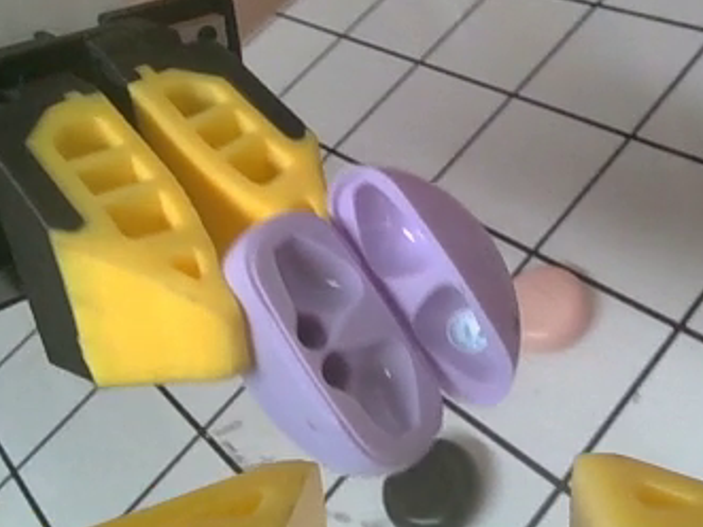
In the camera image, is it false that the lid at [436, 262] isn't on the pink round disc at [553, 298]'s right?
no
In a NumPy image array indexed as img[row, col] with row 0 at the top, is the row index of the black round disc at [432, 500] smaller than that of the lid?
no
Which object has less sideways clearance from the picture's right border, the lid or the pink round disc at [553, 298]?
the pink round disc
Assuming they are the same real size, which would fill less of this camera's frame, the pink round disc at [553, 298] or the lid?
the pink round disc
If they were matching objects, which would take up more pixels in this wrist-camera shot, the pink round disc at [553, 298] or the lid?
the lid
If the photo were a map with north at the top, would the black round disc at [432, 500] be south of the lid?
yes
